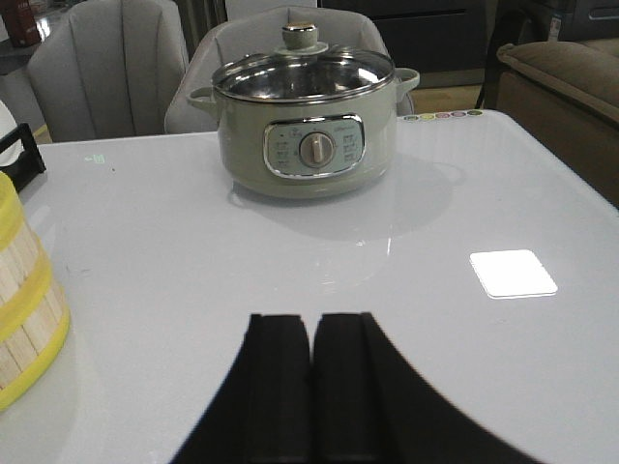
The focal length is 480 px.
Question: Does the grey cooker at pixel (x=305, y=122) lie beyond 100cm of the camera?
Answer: No.

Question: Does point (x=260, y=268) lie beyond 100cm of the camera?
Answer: No.

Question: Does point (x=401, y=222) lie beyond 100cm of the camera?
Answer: No.

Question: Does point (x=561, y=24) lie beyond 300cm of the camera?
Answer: No.

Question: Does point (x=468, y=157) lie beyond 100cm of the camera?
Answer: No.

